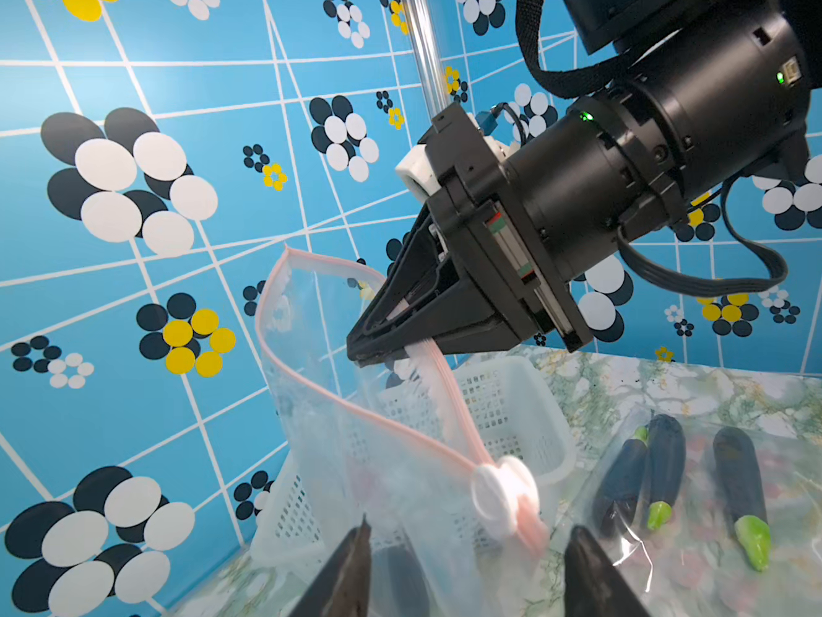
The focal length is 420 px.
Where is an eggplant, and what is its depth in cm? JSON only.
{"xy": [739, 477], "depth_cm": 44.6}
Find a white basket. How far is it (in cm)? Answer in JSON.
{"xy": [521, 423], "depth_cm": 63.4}
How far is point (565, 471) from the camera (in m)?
0.42
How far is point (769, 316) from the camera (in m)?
0.67
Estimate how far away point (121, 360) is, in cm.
50.5
